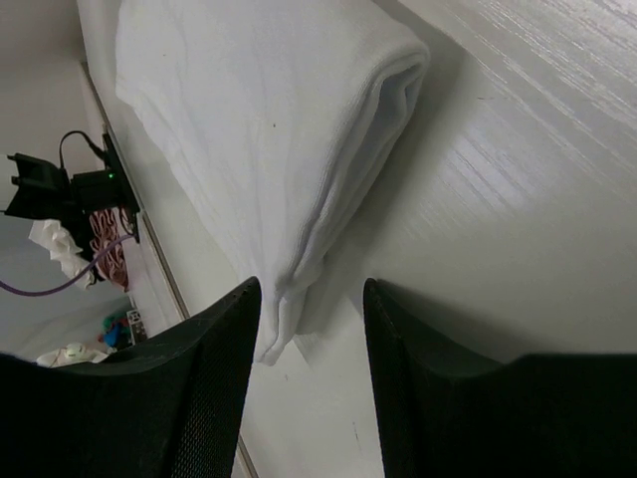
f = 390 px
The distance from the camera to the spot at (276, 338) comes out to nineteen centimetres.
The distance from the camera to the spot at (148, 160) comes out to forty-three centimetres.
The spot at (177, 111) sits twenty-five centimetres from the camera.
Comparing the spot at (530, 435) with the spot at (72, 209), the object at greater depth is the spot at (72, 209).
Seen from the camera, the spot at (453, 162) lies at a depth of ten centimetres.
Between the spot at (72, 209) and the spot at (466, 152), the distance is sixty-three centimetres.
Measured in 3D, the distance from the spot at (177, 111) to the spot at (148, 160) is twenty-one centimetres.
